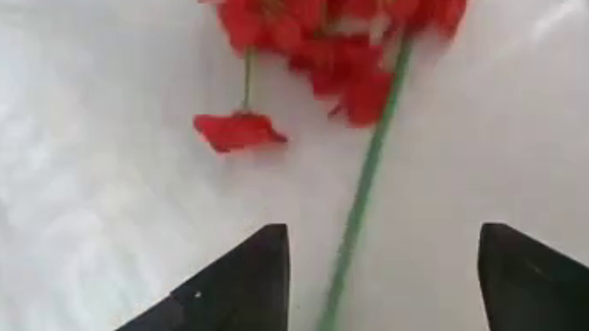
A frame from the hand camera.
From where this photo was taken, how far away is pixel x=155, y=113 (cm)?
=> 24.1
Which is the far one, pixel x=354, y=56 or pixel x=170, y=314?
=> pixel x=354, y=56
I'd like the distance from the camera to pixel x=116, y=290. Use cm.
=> 22.3
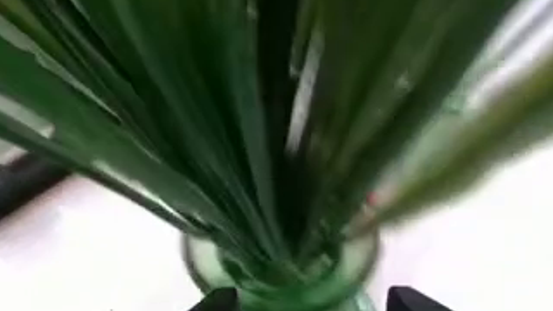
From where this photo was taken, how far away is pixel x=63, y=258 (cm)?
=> 29.4
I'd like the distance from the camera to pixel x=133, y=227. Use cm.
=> 30.7
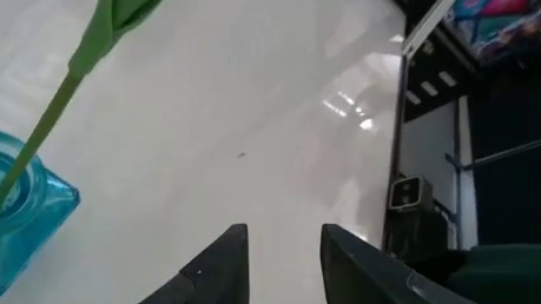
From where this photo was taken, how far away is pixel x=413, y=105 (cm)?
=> 92.6
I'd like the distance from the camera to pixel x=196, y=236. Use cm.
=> 33.0
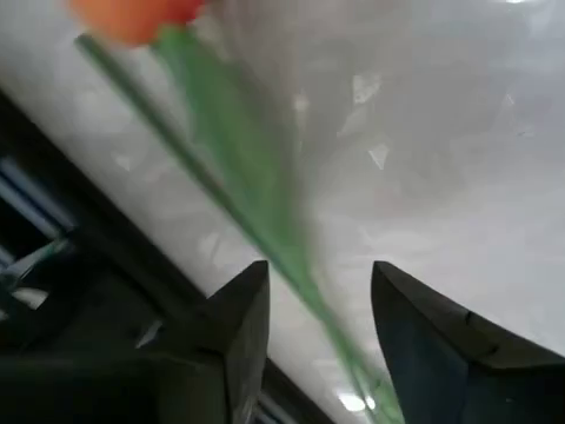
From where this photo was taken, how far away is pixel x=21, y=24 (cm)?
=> 12.6
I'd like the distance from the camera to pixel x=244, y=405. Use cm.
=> 7.4
